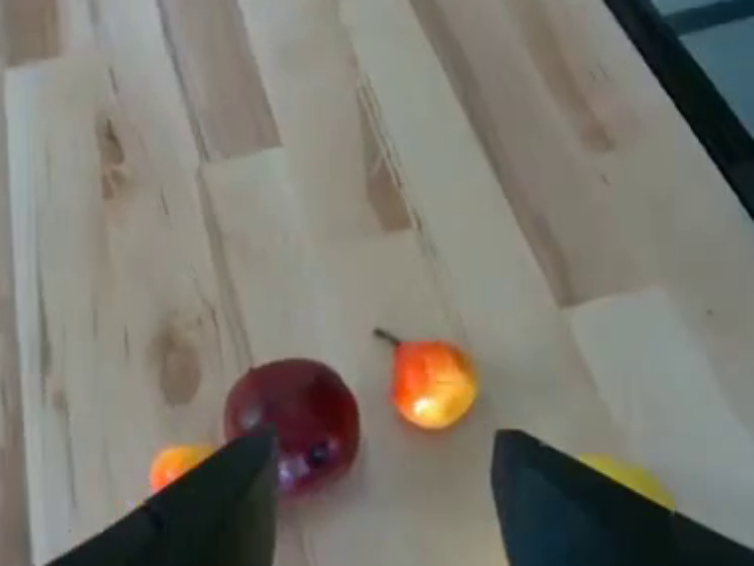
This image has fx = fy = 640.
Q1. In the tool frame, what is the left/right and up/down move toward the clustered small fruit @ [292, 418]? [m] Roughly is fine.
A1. Left by 0.02 m, then down by 0.03 m.

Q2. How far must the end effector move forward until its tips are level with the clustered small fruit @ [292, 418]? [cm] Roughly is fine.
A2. 9 cm.

